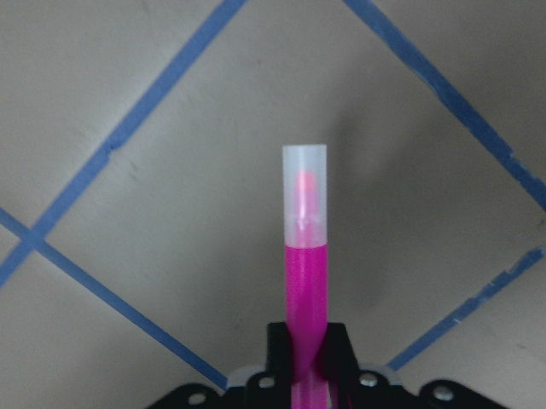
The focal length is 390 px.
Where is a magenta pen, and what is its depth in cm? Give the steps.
Pixel: (304, 161)
Endpoints: (286, 277), (326, 276)
Size in the image = √((326 - 286)² + (277 - 276)²) = 40 px
Real size ≈ 1.5 cm
Depth = focal length · real size / size in the image = 390 · 1.5 / 40 = 14.6 cm
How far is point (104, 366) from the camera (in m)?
0.282
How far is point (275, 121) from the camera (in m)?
0.224
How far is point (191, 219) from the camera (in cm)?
24.4
